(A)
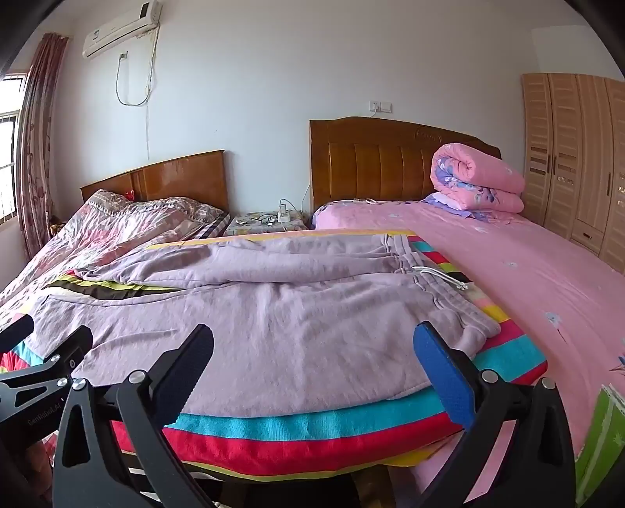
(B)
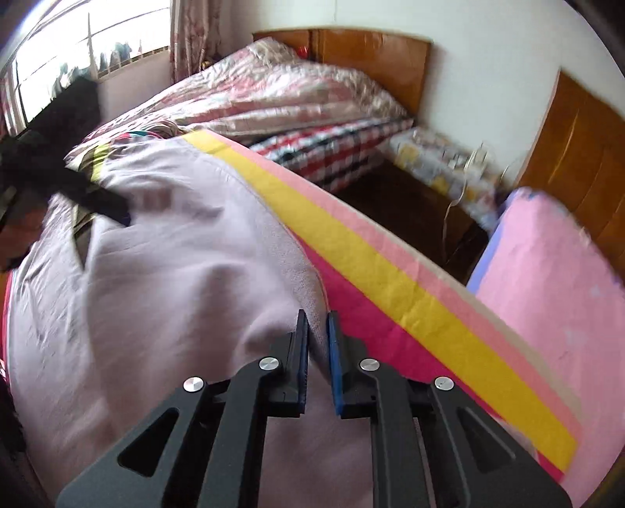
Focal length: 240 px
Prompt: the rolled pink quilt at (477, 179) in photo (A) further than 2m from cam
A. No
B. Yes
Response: A

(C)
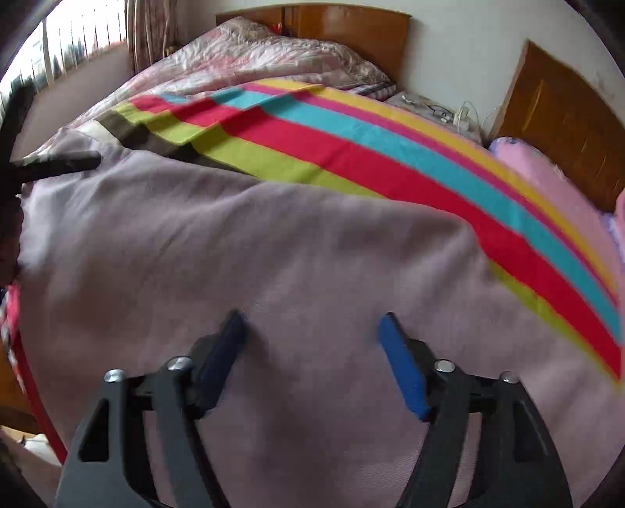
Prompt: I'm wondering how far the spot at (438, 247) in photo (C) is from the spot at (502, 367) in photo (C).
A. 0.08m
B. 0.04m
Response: A

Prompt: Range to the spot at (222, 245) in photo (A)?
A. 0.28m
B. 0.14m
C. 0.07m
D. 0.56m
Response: D

